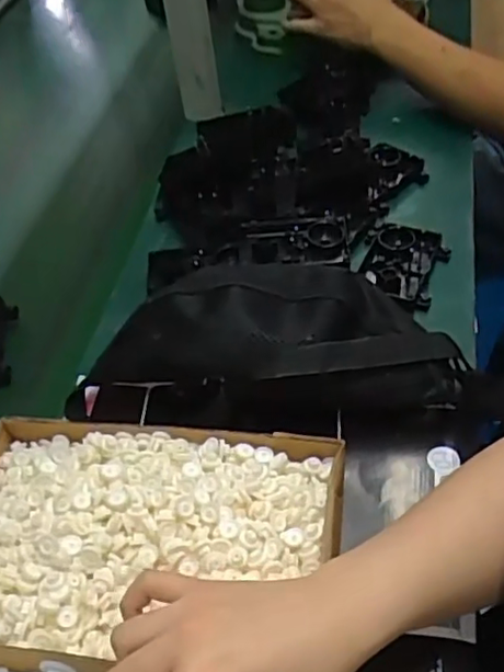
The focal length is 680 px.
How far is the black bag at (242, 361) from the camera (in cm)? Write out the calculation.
Edges: (97, 359), (468, 376)
True span ≈ 30.1 cm
Span in the image = √((468 - 97)² + (376 - 359)²) = 371 px
Distance = focal length × true span / span in the image = 680 × 30.1 / 371 = 55.2 cm
